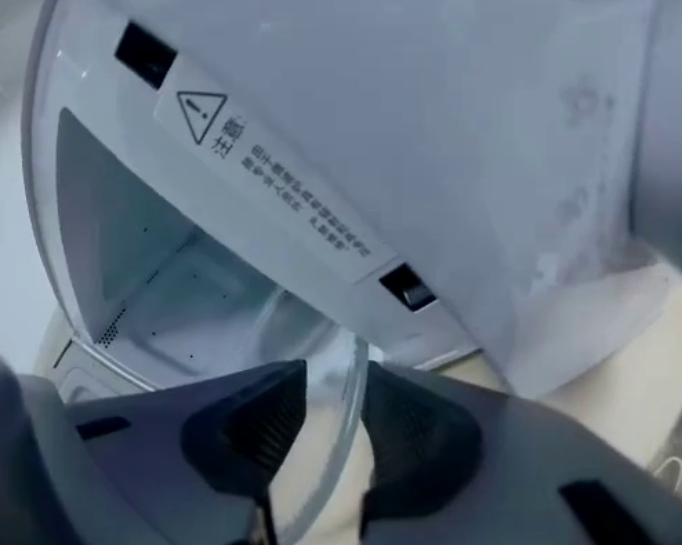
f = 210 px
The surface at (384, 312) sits 7.5 centimetres from the camera.
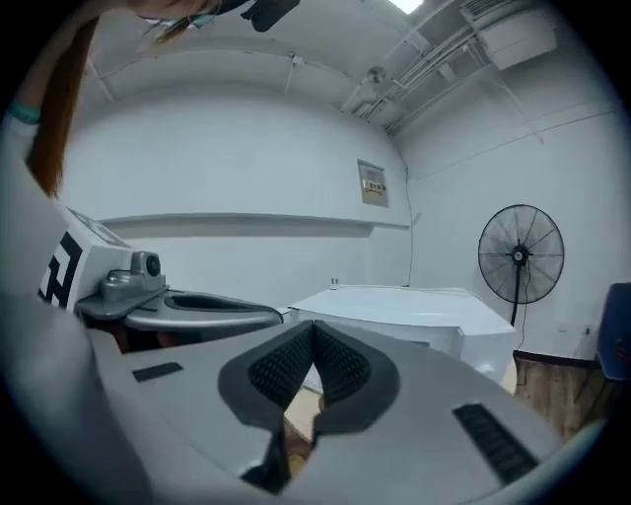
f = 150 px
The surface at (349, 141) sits 151.2 centimetres from the camera.
